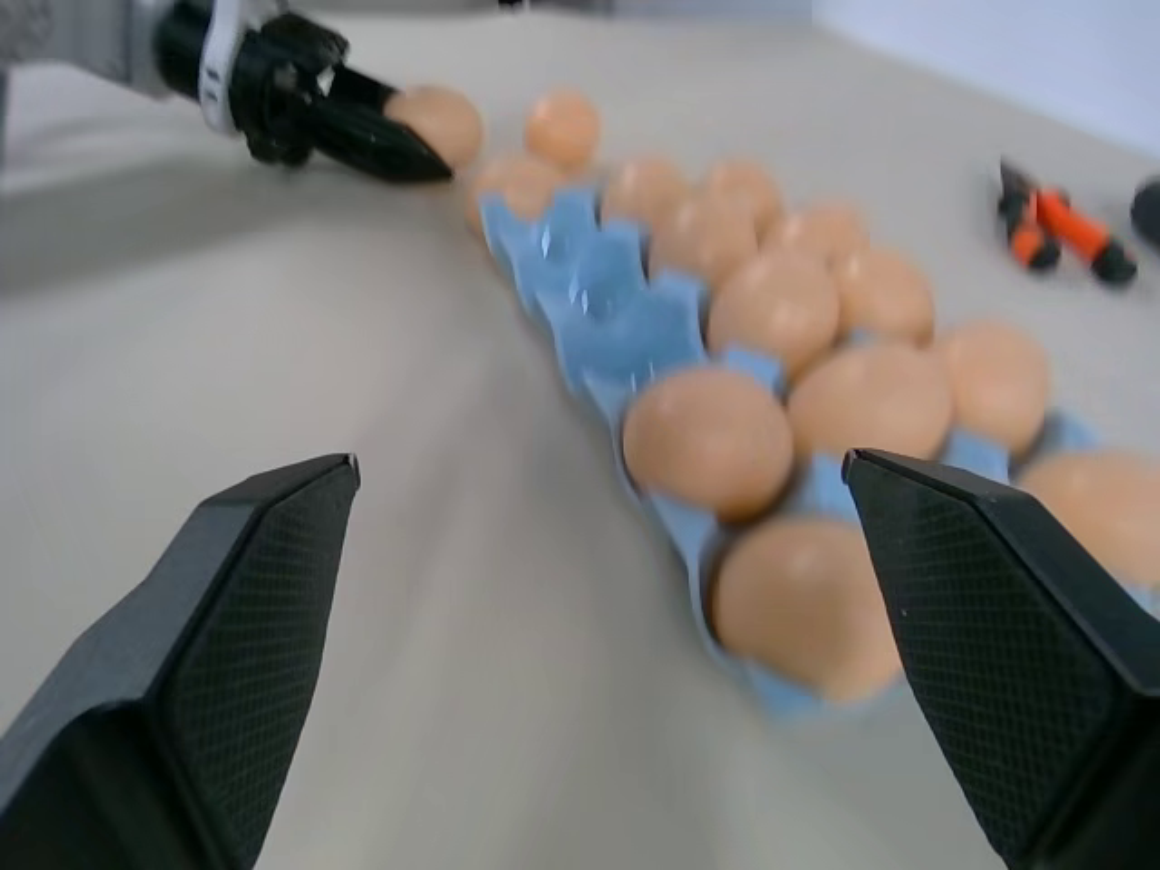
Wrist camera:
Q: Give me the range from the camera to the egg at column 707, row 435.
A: 18.2 cm
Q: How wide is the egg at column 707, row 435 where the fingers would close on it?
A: 4.5 cm
